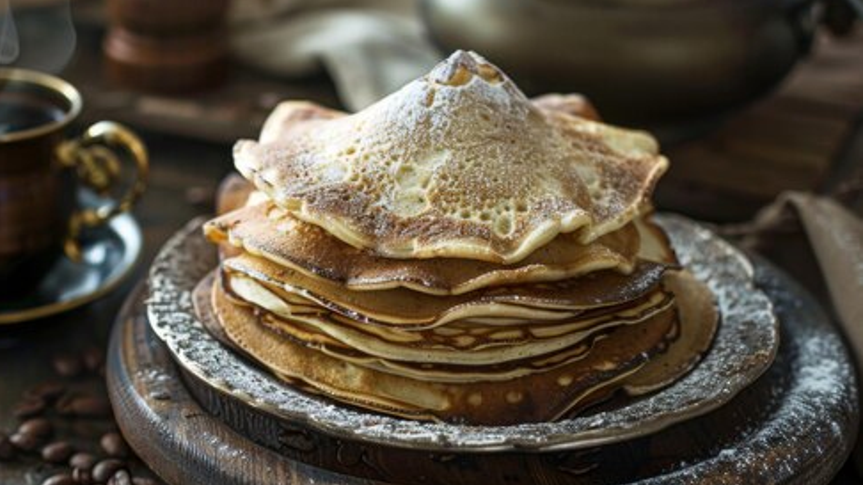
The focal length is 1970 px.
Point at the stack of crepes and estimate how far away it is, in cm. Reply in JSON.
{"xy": [457, 254], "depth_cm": 67.4}
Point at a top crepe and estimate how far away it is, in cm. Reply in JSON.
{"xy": [451, 169], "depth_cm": 69.4}
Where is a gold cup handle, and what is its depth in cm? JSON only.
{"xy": [103, 174], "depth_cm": 85.7}
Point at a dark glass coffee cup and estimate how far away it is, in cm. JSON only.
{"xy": [0, 176], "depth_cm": 80.9}
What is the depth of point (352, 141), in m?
0.71
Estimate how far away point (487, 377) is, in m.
0.69
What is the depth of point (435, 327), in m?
0.68
